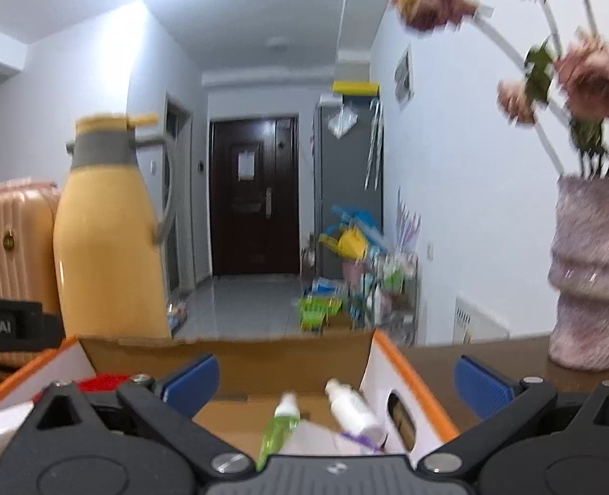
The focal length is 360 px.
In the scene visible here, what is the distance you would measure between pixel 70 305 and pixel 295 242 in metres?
4.342

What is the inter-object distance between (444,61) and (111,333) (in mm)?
1611

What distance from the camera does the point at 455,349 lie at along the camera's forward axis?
0.452m

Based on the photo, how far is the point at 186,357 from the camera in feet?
1.113

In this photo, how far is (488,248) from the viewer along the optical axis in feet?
3.627

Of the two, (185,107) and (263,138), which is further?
(263,138)

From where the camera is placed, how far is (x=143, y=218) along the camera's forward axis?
1.259 ft

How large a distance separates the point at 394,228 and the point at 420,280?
2.215ft

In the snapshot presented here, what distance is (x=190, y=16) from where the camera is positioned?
8.998ft

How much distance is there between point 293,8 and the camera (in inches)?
108.24

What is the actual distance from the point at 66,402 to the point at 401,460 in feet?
0.259

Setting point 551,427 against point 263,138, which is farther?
point 263,138

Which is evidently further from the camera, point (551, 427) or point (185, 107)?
point (185, 107)

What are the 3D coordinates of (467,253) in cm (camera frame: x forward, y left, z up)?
(127.8, -61.7, -1.7)

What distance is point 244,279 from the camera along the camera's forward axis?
15.737ft

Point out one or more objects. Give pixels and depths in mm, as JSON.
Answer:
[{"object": "green bottle", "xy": [278, 426], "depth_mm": 248}, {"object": "white bottle", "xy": [353, 409], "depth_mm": 280}]

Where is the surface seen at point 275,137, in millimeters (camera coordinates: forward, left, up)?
(4584, 400, 1442)

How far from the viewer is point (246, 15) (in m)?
2.869
